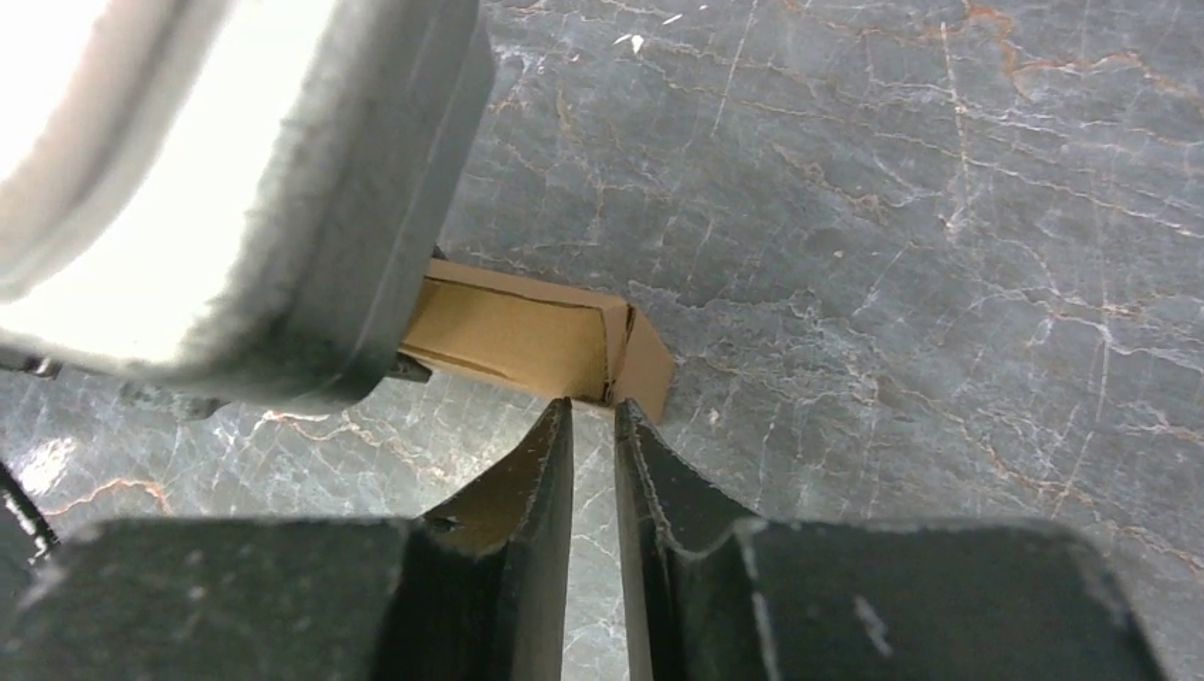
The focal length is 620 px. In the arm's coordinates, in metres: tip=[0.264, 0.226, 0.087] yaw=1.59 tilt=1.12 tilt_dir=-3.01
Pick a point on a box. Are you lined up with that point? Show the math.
Box: at (550, 339)
Where the gripper would land if it went straight down: (592, 411)
Gap right in the picture: about -0.009 m
Gap up in the picture: about 0.017 m
Picture right, in the arm's axes = (cos(yaw), sin(yaw)) = (cos(1.59), sin(1.59)) = (-0.019, 1.000)
Picture up, in the arm's axes = (-sin(yaw), cos(yaw)) = (-1.000, -0.019)
Move = gap right * picture right + gap up * picture up = -0.009 * (-0.019, 1.000) + 0.017 * (-1.000, -0.019) = (-0.017, -0.009) m
New position = tip + move = (0.264, 0.226) + (-0.017, -0.009) = (0.247, 0.217) m
Distance to move = sqrt((-0.017)^2 + (-0.009)^2) = 0.019 m
Lined up (within 0.02 m)? 0.019 < 0.02, so yes
